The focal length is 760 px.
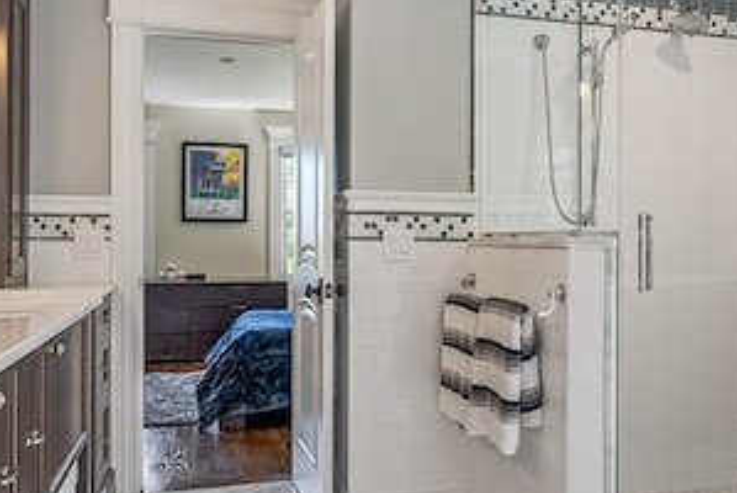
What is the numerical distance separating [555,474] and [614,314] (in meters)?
0.52

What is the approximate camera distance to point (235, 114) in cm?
773

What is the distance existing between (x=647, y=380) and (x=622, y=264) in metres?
0.46

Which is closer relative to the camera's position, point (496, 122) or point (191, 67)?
point (496, 122)

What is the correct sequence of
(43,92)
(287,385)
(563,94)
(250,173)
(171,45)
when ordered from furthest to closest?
(250,173), (171,45), (287,385), (43,92), (563,94)

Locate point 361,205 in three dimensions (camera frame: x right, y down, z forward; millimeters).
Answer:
(-18, -158, 2933)

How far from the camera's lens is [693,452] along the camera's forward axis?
274 cm

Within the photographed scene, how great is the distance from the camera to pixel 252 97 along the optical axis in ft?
23.7

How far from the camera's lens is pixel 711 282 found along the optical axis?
2.78 metres

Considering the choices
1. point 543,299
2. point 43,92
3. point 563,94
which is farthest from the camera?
point 43,92

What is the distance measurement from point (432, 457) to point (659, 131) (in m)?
1.53

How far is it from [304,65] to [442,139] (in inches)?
28.1

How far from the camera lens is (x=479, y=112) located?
303 centimetres

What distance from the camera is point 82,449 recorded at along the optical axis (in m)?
2.61

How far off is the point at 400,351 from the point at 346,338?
217 mm

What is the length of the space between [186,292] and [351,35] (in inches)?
169

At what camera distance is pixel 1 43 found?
2900 millimetres

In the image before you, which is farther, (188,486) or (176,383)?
(176,383)

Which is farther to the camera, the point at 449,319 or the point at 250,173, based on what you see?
the point at 250,173

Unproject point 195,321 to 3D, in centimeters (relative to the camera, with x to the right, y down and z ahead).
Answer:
(-147, 65, 680)

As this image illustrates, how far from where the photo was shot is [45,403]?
196 cm

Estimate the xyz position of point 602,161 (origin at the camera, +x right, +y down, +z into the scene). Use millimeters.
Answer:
(842, -304, 2642)

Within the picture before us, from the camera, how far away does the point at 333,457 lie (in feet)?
9.88
